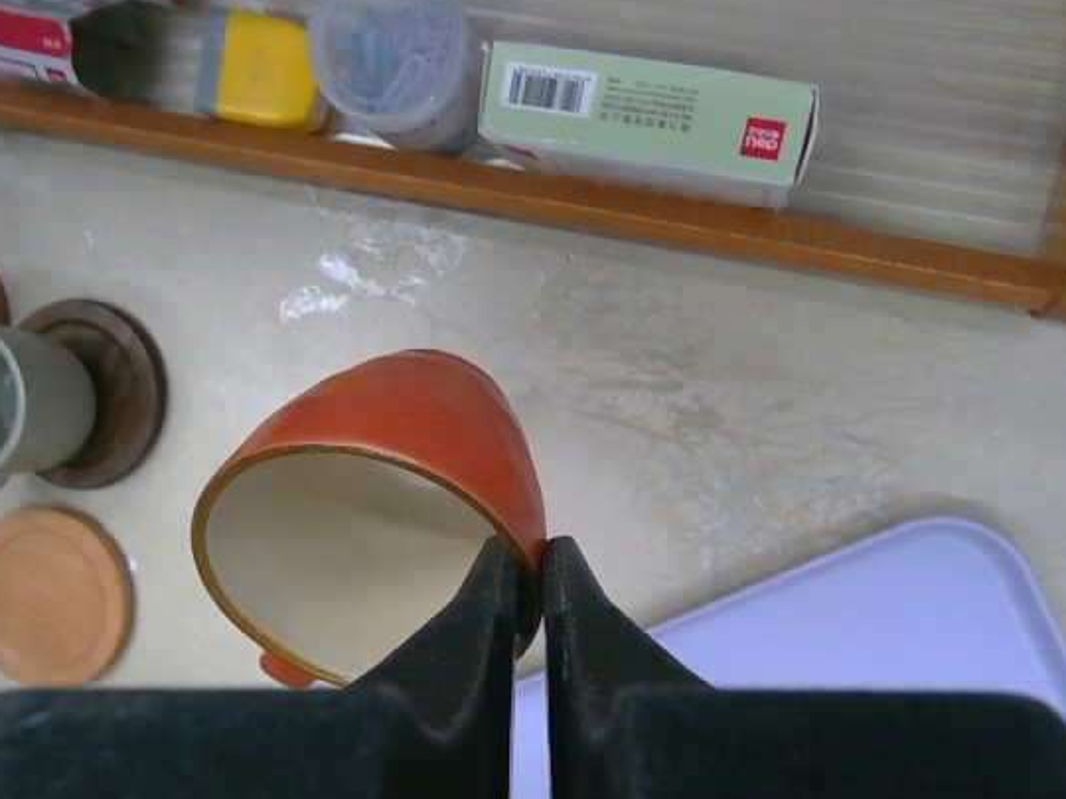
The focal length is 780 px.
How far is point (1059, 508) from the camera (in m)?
0.297
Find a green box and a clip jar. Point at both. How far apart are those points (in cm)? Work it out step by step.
Green box: pixel (654, 121), depth ≈ 25.9 cm
Clip jar: pixel (391, 56), depth ≈ 29.9 cm
Difference in the image plane ≈ 10.5 cm
Depth difference = 29.9 - 25.9 = 4.0 cm
Distance = √(difference in the image plane² + depth difference²) = √(10.5² + 4.0²) = 11.2 cm
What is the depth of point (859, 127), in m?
0.302
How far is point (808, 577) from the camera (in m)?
0.313
